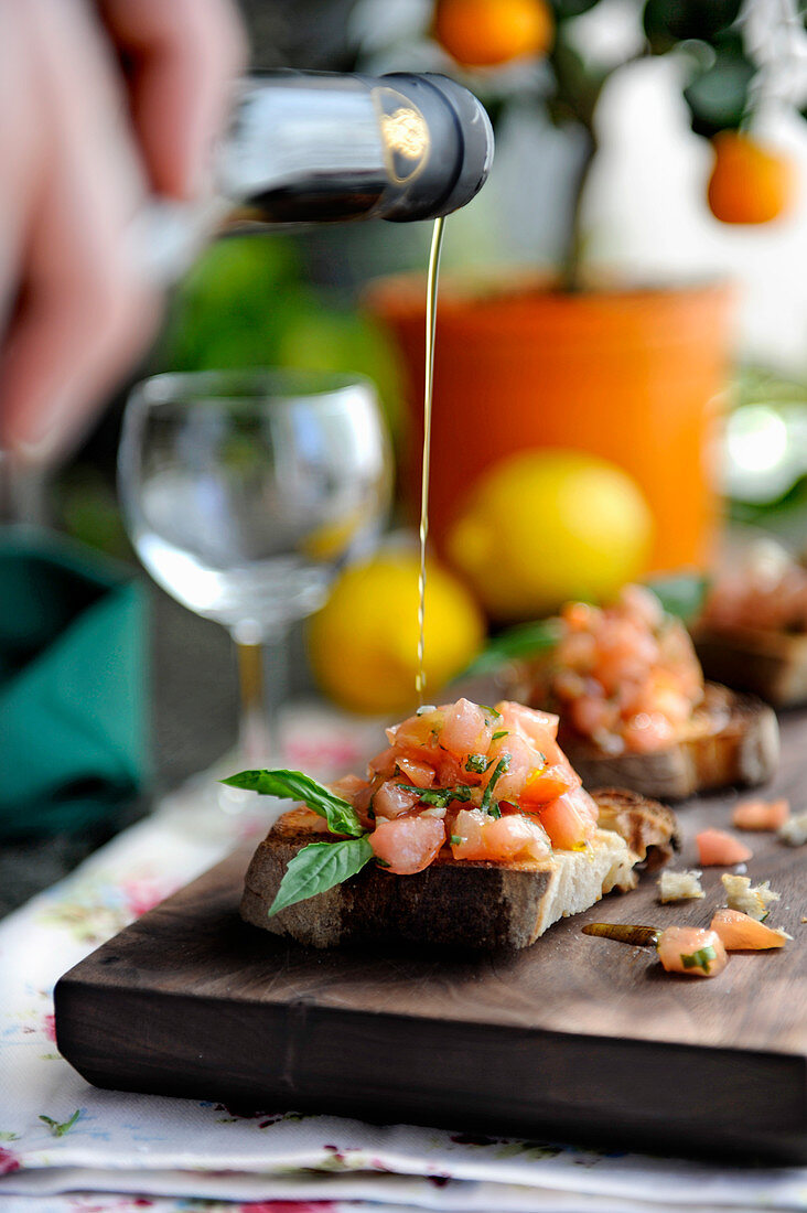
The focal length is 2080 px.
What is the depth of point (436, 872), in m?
0.55
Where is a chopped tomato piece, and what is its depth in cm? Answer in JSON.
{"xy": [496, 837], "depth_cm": 54.7}
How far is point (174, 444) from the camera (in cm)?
71.2
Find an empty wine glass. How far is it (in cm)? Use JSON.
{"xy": [253, 505], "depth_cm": 71.2}
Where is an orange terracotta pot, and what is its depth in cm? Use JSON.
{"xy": [572, 390], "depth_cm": 87.5}
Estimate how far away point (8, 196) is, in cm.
60.1
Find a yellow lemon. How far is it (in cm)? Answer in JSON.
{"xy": [549, 533], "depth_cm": 81.5}
